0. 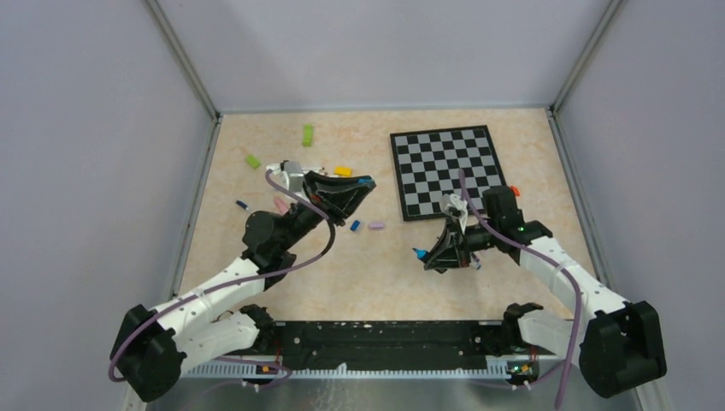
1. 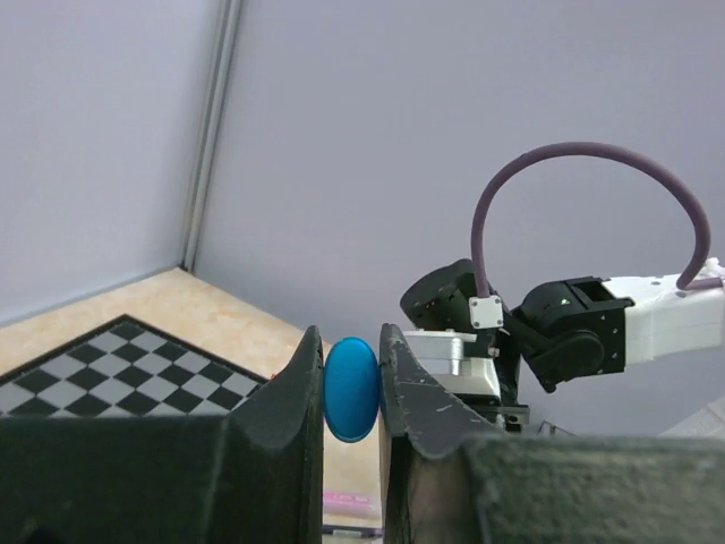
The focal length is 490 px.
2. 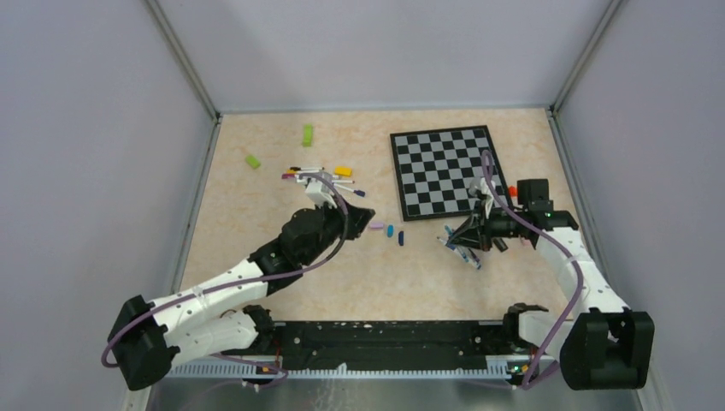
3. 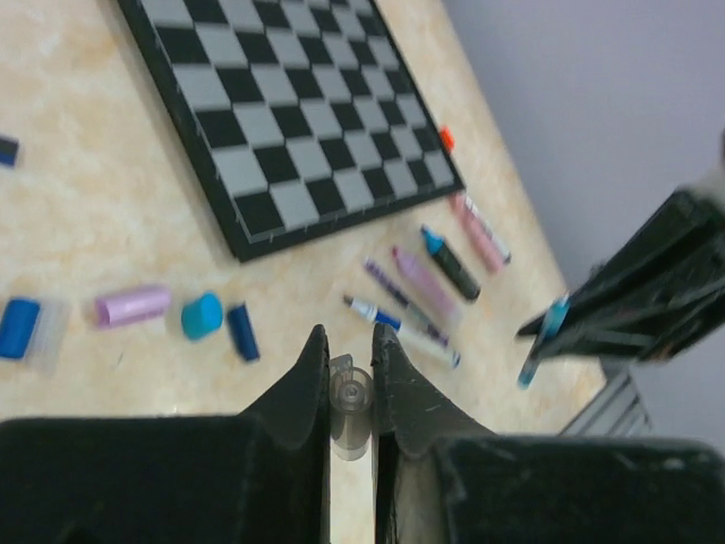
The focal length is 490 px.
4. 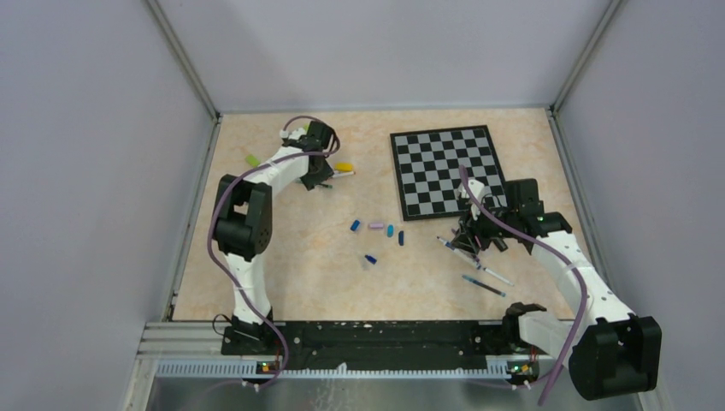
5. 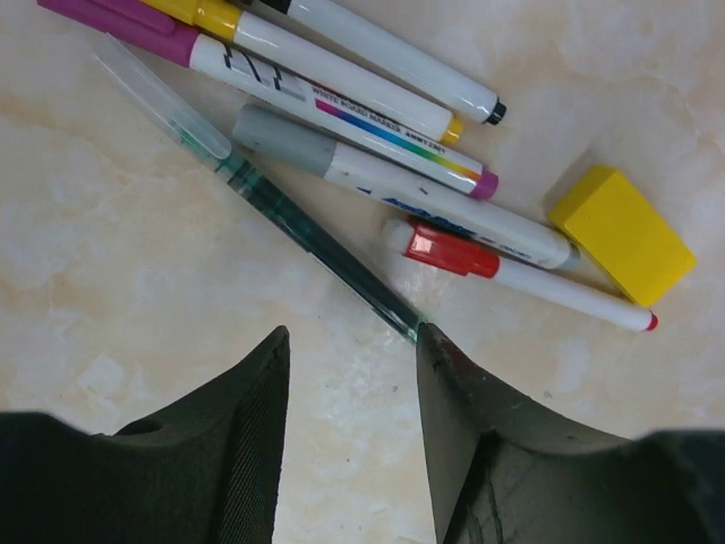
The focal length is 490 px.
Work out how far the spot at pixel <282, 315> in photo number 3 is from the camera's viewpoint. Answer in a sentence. The camera sees the spot at pixel <282, 315> in photo number 3 at a depth of 14.8 in.
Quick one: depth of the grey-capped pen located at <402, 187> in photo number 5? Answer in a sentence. By my estimate, the grey-capped pen located at <402, 187> in photo number 5 is 6.0 in from the camera.
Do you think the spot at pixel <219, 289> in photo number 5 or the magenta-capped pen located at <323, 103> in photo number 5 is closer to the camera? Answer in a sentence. Between the spot at pixel <219, 289> in photo number 5 and the magenta-capped pen located at <323, 103> in photo number 5, the lens is nearest to the magenta-capped pen located at <323, 103> in photo number 5.
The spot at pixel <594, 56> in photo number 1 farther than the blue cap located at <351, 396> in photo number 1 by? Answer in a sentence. The depth gap between the blue cap located at <351, 396> in photo number 1 and the farther spot at pixel <594, 56> in photo number 1 is 21.2 in.
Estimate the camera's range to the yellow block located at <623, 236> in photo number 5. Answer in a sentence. Looking through the camera, the yellow block located at <623, 236> in photo number 5 is about 6.5 in away.
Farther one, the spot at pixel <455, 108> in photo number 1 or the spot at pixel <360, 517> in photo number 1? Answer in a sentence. Of the two, the spot at pixel <455, 108> in photo number 1 and the spot at pixel <360, 517> in photo number 1, the farther is the spot at pixel <455, 108> in photo number 1.
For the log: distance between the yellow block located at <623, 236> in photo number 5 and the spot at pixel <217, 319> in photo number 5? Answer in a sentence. The spot at pixel <217, 319> in photo number 5 lies at a distance from the yellow block located at <623, 236> in photo number 5 of about 5.6 in.
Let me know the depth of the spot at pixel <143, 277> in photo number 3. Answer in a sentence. Seen from the camera, the spot at pixel <143, 277> in photo number 3 lies at a depth of 12.5 in.
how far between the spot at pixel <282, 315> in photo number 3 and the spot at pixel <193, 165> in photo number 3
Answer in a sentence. distance from the spot at pixel <282, 315> in photo number 3 to the spot at pixel <193, 165> in photo number 3 is roughly 5.0 in
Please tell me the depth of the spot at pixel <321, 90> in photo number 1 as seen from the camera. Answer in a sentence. The range from the camera to the spot at pixel <321, 90> in photo number 1 is 31.9 in.
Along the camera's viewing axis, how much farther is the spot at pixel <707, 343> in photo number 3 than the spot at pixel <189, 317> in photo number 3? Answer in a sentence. From the camera, the spot at pixel <707, 343> in photo number 3 is more distant than the spot at pixel <189, 317> in photo number 3 by 13.2 in.
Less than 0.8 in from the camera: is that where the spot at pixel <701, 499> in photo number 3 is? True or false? False
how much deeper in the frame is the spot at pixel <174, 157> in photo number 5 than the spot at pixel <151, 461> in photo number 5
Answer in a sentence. Behind the spot at pixel <151, 461> in photo number 5, at a greater camera distance, sits the spot at pixel <174, 157> in photo number 5, by 4.3 in.
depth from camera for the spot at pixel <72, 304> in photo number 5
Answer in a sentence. The spot at pixel <72, 304> in photo number 5 has a depth from the camera of 6.5 in.
